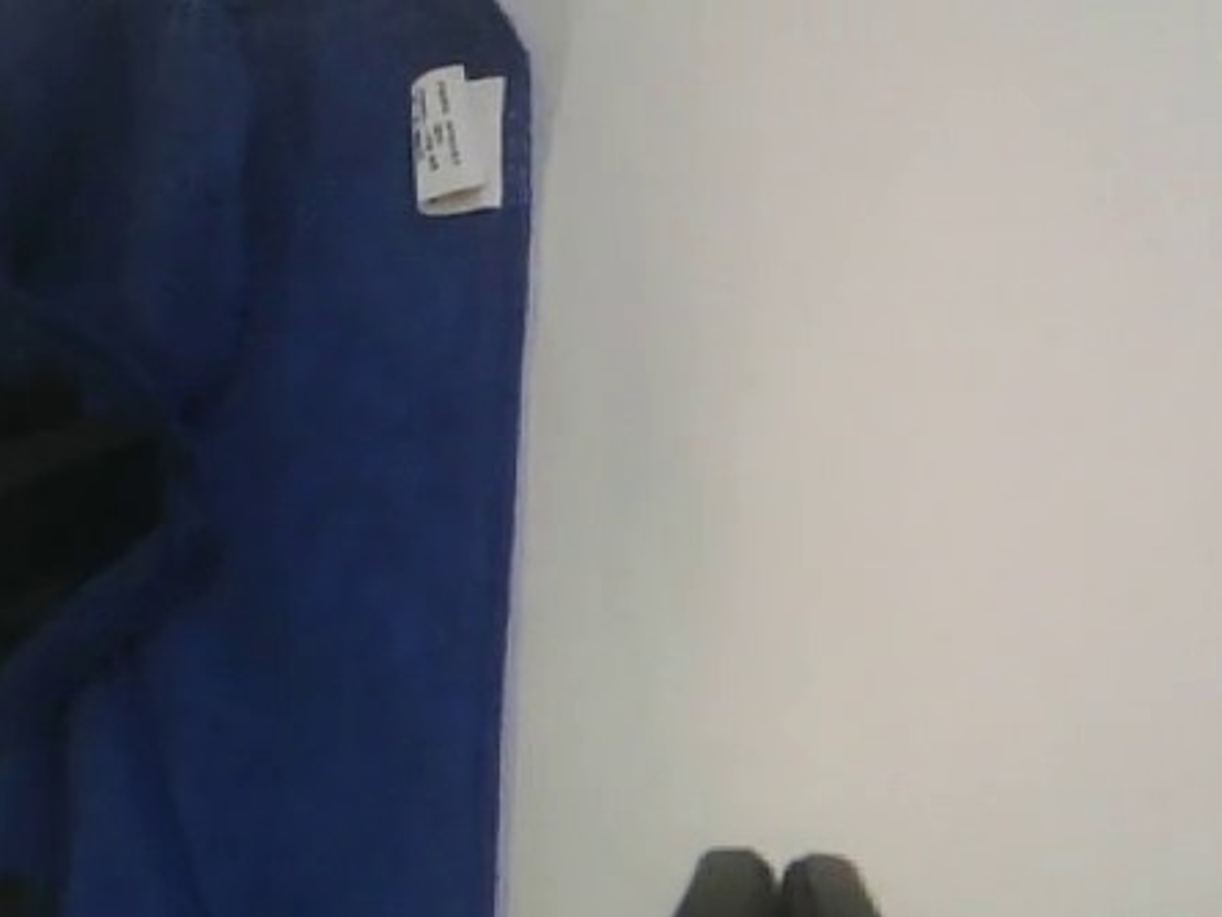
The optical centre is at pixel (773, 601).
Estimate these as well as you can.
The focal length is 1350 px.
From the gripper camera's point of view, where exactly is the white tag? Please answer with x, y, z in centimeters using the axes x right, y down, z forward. (-6.3, -9.7, 27.2)
